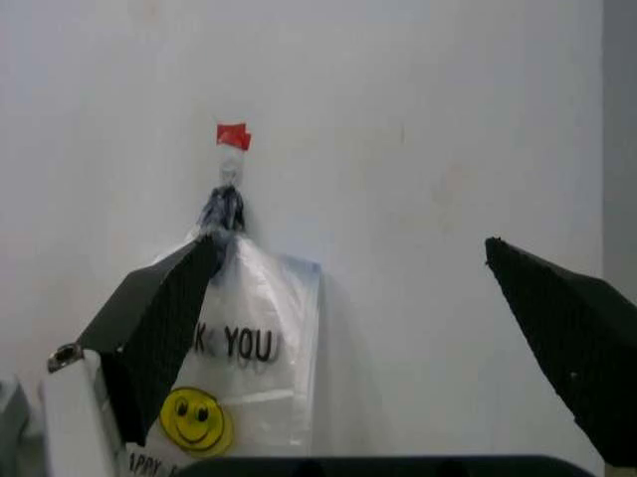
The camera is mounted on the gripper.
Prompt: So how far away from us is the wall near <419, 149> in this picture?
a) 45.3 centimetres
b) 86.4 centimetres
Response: a

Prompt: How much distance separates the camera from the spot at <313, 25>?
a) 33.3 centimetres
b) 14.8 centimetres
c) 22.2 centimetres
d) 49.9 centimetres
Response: d

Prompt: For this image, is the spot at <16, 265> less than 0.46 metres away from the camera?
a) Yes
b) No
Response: b

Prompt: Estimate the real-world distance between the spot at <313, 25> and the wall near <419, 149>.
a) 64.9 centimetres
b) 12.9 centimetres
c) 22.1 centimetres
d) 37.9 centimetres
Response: c

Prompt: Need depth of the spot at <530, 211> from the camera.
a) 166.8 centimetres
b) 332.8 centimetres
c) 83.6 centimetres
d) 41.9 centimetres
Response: d

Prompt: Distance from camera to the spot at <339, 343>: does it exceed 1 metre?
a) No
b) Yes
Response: a

